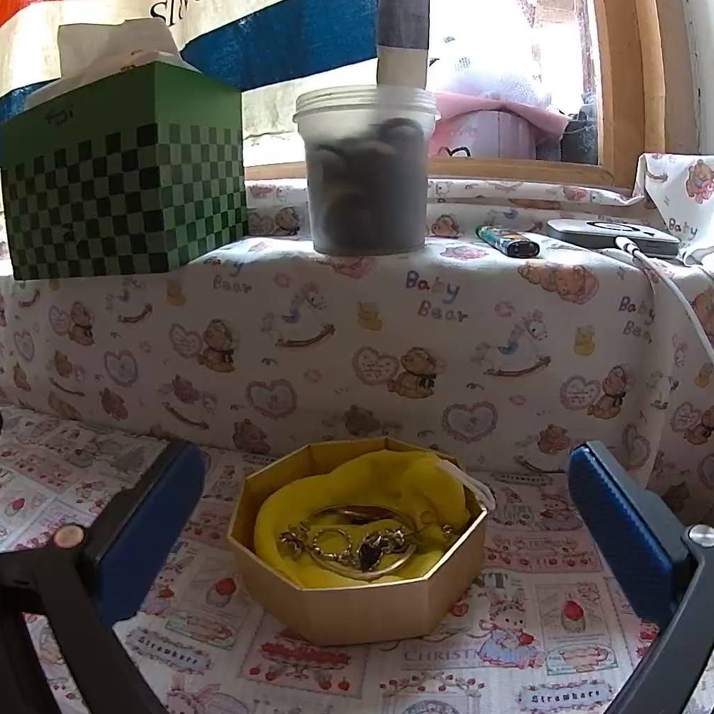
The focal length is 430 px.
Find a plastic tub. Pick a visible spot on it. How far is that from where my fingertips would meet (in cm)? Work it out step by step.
Where the fingertips would meet: pixel (391, 437), depth ≈ 12.9 cm
Plastic tub: pixel (364, 137), depth ≈ 24.1 cm
Forward = object depth − fingertip depth = 24.1 − 12.9 = 11.2 cm
Right of the fingertips ≈ -1.5 cm
Down from the fingertips ≈ -14.4 cm
Distance = √(forward² + right² + down²) = √(11.2² + (-1.5)² + (-14.4)²) = 18.3 cm
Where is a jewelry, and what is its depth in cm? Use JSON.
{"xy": [357, 563], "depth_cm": 18.5}
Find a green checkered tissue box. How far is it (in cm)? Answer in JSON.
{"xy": [122, 175], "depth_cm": 21.9}
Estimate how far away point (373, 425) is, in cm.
28.2
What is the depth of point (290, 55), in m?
0.274
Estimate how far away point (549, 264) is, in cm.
23.8
